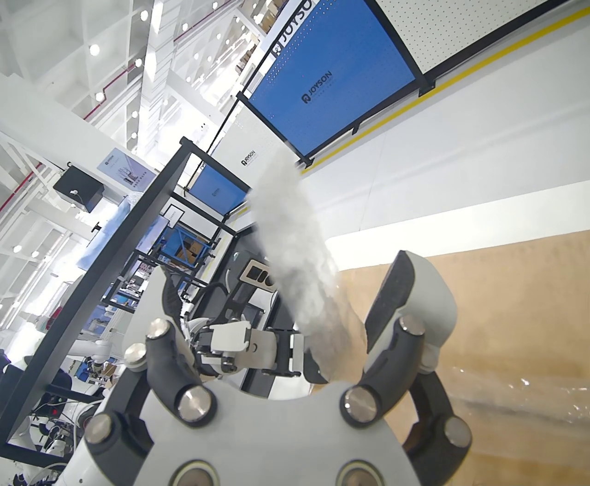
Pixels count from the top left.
Need to know the nearer one: pixel (306, 156) or pixel (362, 156). Pixel (362, 156)
Need to know the nearer one: pixel (445, 43) or pixel (387, 257). Pixel (387, 257)
Need to know the nearer one: pixel (529, 310) or pixel (407, 153). Pixel (529, 310)
Quick one: depth of pixel (67, 30) in cm? Approx. 262 cm
